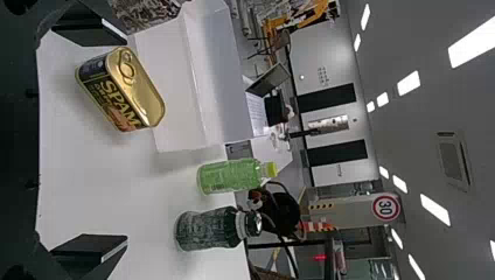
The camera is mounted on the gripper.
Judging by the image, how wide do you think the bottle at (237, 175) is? From the image, the width of the bottle at (237, 175) is estimated at 0.062 meters.
